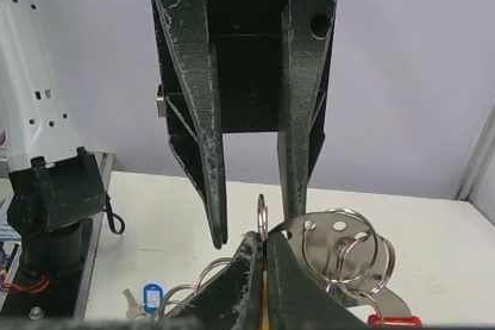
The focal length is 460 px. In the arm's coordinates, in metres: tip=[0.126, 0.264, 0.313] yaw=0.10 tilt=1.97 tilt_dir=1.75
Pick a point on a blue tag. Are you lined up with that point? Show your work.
Blue tag: pixel (151, 292)
Spot straight below the gripper: below the picture
Gap right in the picture ≈ -0.082 m
Gap up in the picture ≈ 0.296 m
Picture right, in the arm's axes = (cos(yaw), sin(yaw)) = (cos(0.10), sin(0.10)) = (0.995, 0.100)
Picture up, in the arm's axes = (-sin(yaw), cos(yaw)) = (-0.100, 0.995)
Move = gap right × picture right + gap up × picture up = -0.082 × (0.995, 0.100) + 0.296 × (-0.100, 0.995) = (-0.111, 0.286) m
New position = tip + move = (0.126, 0.264) + (-0.111, 0.286) = (0.015, 0.550) m
Length of the move = √((-0.111)² + 0.286²) = 0.307 m
Lined up (within 0.02 m)? 0.307 ≥ 0.02, so no
